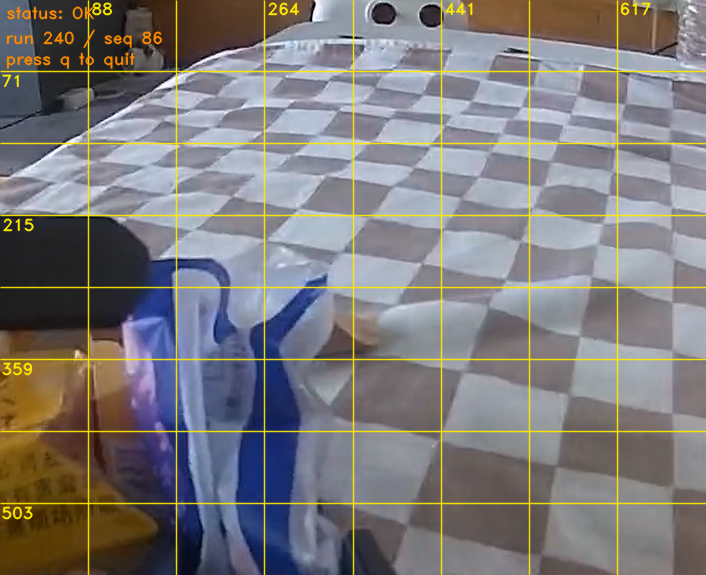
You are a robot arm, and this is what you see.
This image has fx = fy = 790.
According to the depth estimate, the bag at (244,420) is 12.7 cm from the camera.
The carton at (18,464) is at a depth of 12.5 cm.
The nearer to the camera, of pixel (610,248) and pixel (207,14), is pixel (610,248).
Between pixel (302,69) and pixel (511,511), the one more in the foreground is pixel (511,511).
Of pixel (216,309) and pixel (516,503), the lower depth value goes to pixel (216,309).
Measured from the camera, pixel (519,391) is 26.7 cm away.
